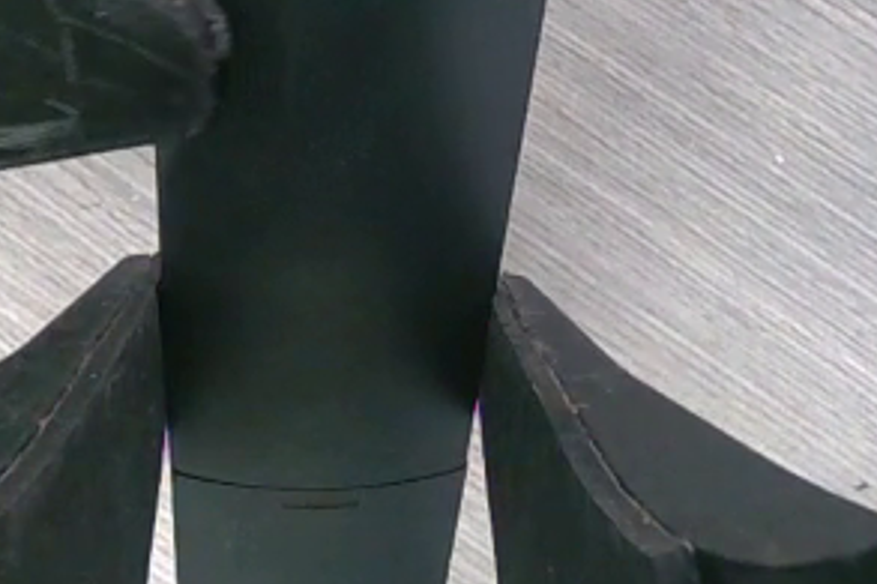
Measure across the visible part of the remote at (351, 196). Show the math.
Actual span ≈ 3.7 cm
Edges: (160, 188), (510, 204)
Span in the image = √((510 - 160)² + (204 - 188)²) = 350 px
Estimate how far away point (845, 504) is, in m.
0.077
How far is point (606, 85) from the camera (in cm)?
31.1
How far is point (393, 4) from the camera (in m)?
0.108
